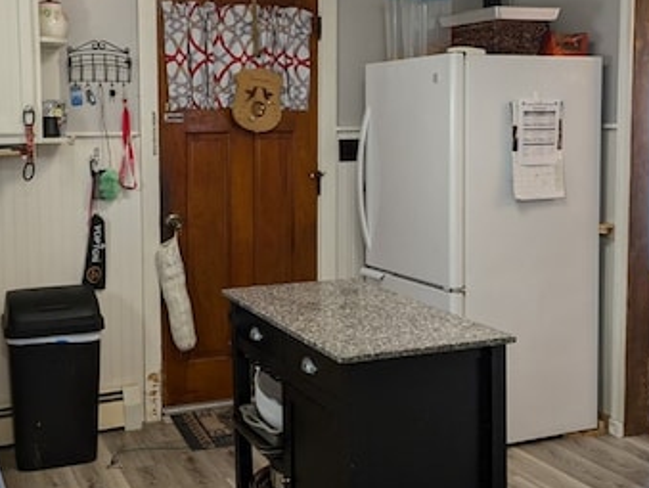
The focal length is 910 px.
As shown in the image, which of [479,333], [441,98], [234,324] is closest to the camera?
[479,333]

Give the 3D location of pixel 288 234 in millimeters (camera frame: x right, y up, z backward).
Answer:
(-179, 48, -4411)

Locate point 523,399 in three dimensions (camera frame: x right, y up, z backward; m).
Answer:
(0.85, -0.66, -3.95)

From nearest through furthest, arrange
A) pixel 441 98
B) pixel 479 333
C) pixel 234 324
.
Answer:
pixel 479 333 < pixel 234 324 < pixel 441 98

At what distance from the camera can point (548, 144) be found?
3.83 meters

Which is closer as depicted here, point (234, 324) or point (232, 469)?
point (234, 324)

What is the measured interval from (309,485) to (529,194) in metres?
1.83

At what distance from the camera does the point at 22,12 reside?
3.41 meters

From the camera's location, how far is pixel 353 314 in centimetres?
257

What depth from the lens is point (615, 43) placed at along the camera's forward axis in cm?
395

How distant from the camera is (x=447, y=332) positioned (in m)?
2.37

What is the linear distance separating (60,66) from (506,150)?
192cm

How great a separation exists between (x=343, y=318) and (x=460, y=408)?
400 mm

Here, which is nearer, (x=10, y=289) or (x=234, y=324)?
(x=234, y=324)

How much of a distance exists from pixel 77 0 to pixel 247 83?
0.85 meters

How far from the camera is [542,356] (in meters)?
3.97

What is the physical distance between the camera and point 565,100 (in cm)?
386

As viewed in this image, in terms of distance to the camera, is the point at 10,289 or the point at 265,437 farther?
the point at 10,289

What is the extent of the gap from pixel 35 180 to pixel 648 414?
9.47ft

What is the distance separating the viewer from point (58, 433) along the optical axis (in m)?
3.70

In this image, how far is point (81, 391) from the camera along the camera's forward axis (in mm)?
3720

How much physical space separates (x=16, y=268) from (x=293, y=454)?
1.90 meters

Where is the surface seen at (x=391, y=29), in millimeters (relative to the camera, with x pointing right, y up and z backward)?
(329, 1055, -4422)
